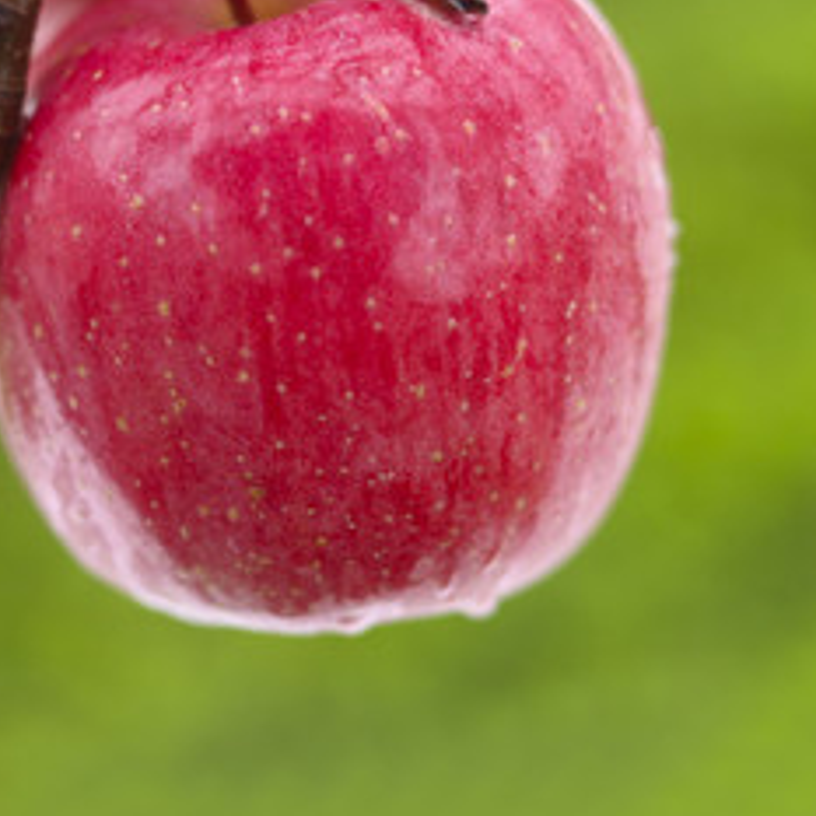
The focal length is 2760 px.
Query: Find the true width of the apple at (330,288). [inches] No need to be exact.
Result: ~3 in
